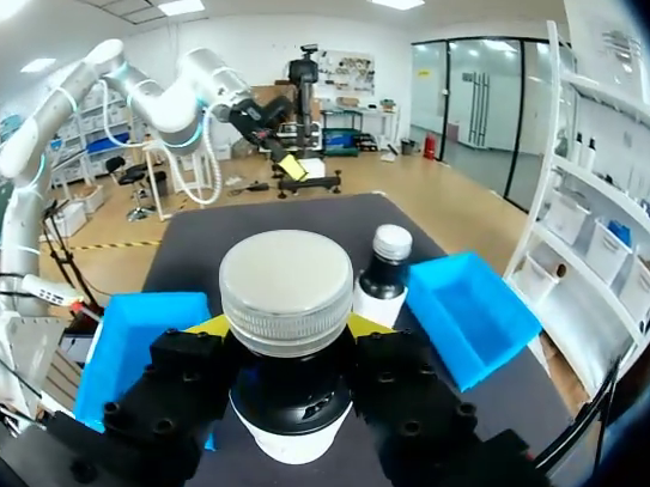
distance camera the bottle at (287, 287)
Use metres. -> 0.077 metres
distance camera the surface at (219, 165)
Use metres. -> 3.359 metres
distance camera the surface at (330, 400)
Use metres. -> 0.097 metres
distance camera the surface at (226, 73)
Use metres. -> 0.387 metres
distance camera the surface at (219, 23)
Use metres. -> 2.622 metres
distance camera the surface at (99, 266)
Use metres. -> 1.389 metres
